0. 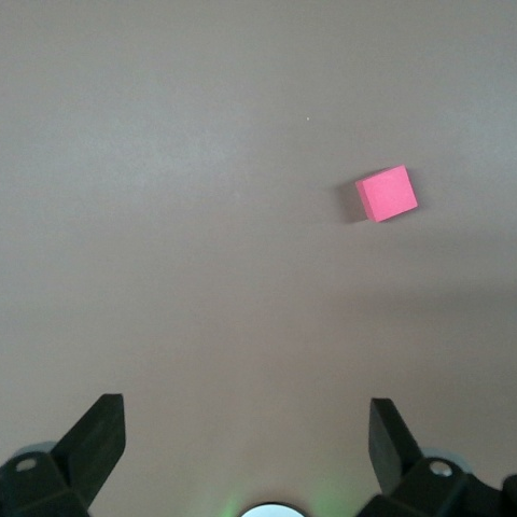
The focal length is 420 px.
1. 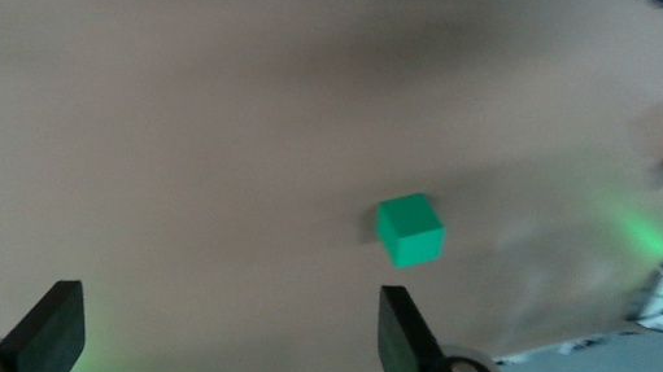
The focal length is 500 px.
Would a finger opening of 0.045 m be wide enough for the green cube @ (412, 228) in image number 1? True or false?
False.
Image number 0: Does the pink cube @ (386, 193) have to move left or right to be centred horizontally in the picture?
Left.
